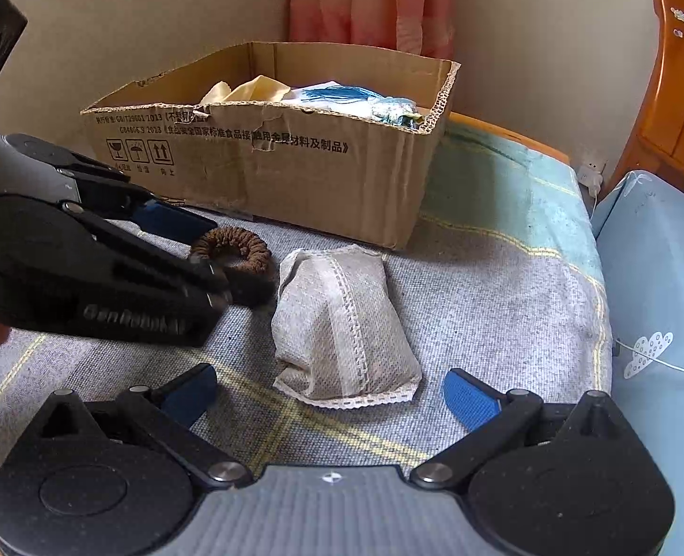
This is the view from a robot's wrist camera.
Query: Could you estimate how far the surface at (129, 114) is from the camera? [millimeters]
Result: 182 mm.
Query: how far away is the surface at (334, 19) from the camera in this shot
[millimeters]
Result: 604 mm.
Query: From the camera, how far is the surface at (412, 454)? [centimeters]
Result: 12.8 cm.
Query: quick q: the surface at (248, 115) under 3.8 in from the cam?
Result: No.
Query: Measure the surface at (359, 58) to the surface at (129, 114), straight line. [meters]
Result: 0.262 m.
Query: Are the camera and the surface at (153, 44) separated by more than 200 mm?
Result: Yes.
